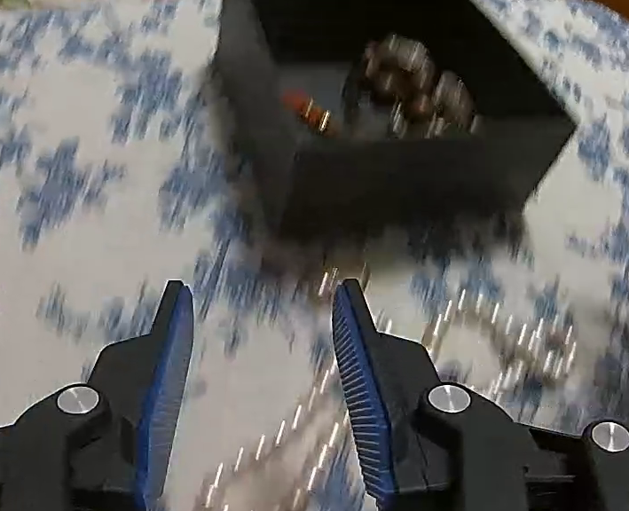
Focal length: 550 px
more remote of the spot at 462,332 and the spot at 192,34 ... the spot at 192,34
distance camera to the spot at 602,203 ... 270 millimetres
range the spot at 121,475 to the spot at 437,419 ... 47 millimetres
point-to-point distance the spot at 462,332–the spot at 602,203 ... 130 millimetres
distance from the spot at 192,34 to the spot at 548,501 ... 284 millimetres
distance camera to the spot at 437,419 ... 79 millimetres
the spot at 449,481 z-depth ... 71 millimetres
